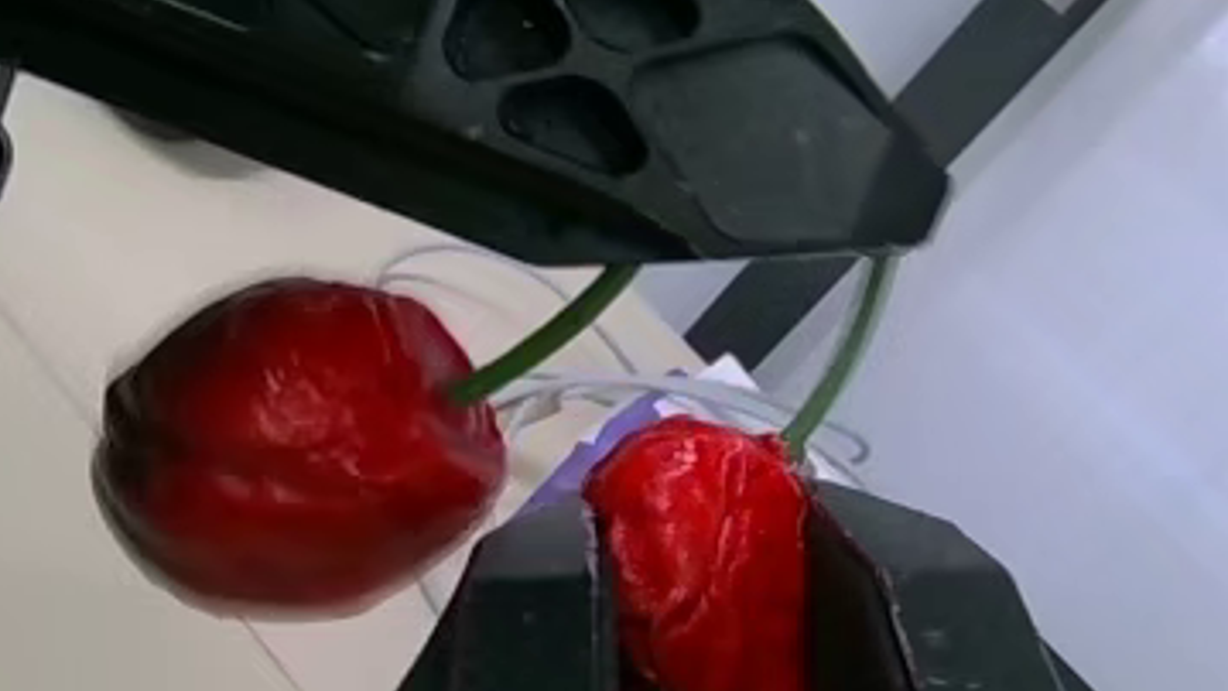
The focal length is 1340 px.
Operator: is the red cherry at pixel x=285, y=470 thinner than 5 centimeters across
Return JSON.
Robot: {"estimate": true}
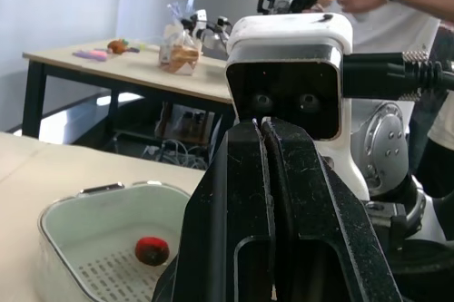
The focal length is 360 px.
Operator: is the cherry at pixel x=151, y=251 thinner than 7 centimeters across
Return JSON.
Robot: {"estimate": true}
